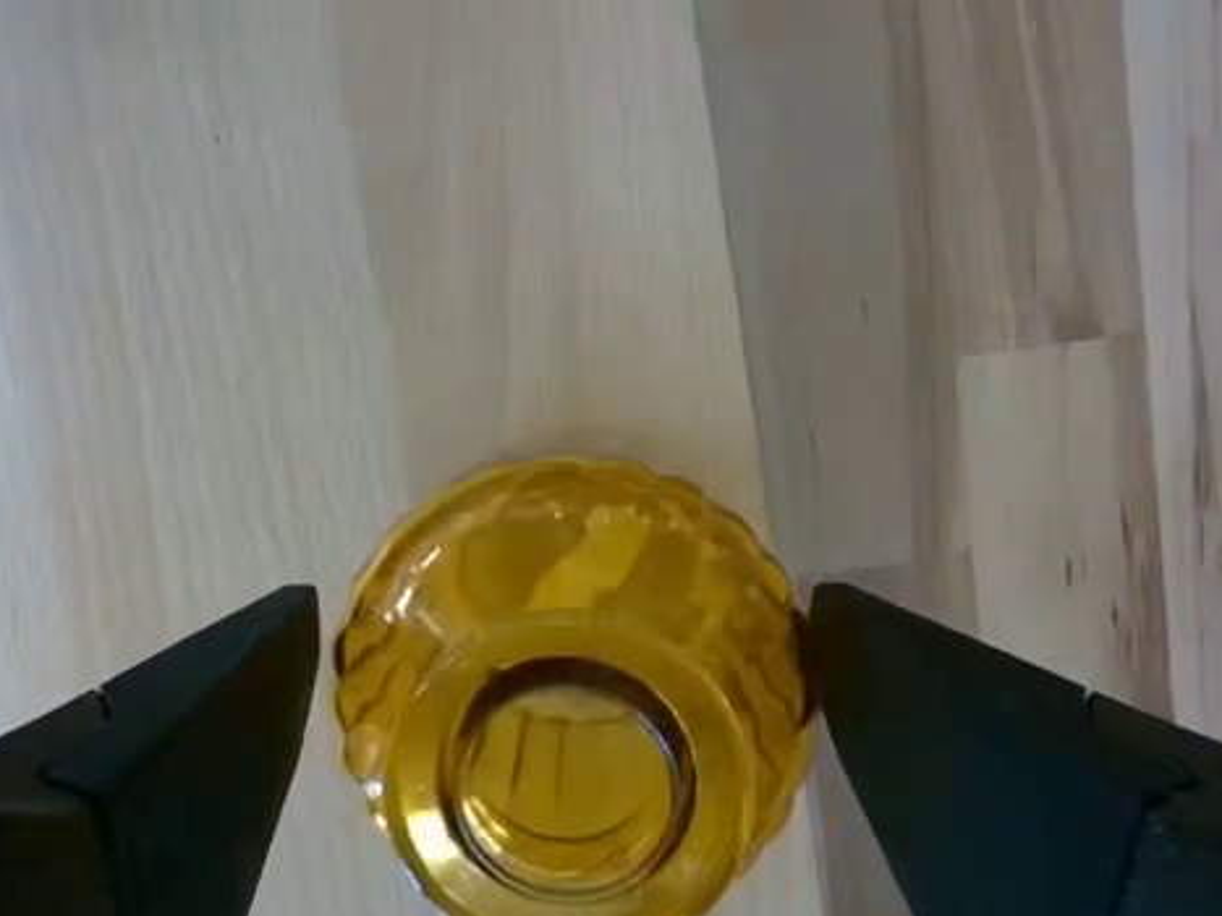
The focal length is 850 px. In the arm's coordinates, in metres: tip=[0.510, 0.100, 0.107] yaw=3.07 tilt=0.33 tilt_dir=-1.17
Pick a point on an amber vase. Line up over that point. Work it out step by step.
Amber vase: at (574, 707)
Where the gripper would land: (575, 625)
Offset right in the picture ≈ 0.001 m
Offset up in the picture ≈ -0.007 m
Picture right, in the arm's axes = (cos(yaw), sin(yaw)) = (cos(3.07), sin(3.07)) = (-0.997, 0.072)
Picture up, in the arm's axes = (-sin(yaw), cos(yaw)) = (-0.072, -0.997)
Move = offset right × picture right + offset up × picture up = 0.001 × (-0.997, 0.072) + (-0.007) × (-0.072, -0.997) = (0.000, 0.007) m
Goal = tip + move = (0.510, 0.100) + (0.000, 0.007) = (0.510, 0.107) m
Length of the move = √(0.000² + 0.007²) = 0.007 m
Lined up already (within 0.02 m)? 0.007 < 0.02, so yes
